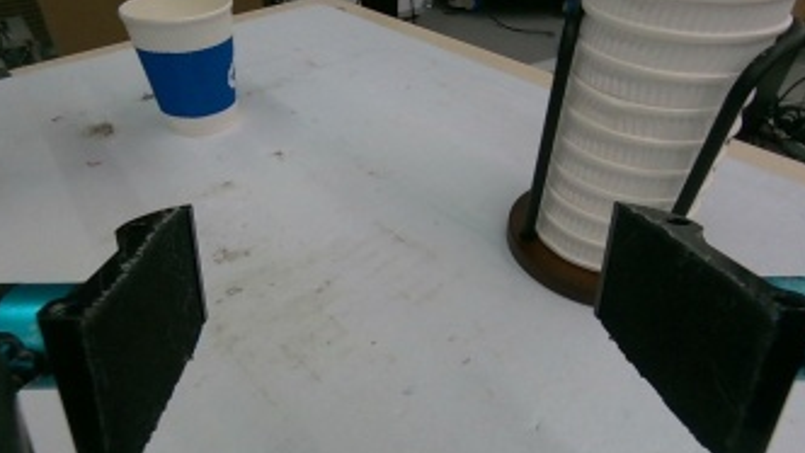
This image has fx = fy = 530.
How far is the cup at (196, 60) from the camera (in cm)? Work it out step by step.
Physical size ≈ 6.4 cm
Edges: (144, 63), (233, 59)
Size in pixels = √((233 - 144)² + (63 - 59)²) = 89 px
Depth = focal length × physical size / size in pixels = 530 × 6.4 / 89 = 38.1 cm
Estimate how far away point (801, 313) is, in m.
0.067
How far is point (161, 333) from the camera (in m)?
0.087
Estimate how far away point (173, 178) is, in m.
0.373
